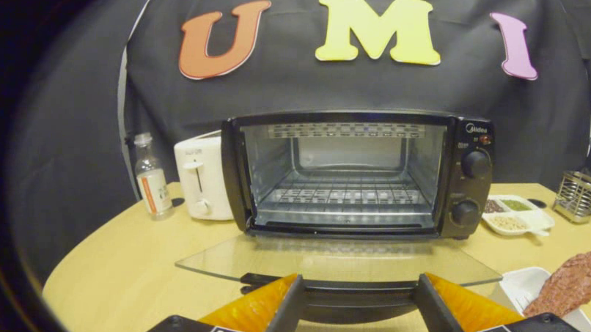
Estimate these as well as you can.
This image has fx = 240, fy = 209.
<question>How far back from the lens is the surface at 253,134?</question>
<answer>about 32.5cm</answer>
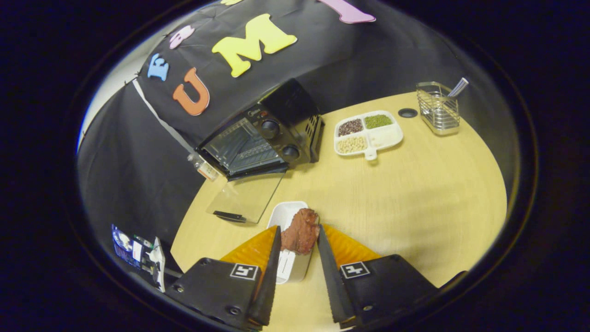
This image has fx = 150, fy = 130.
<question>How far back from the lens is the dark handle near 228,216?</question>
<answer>about 30.9cm</answer>
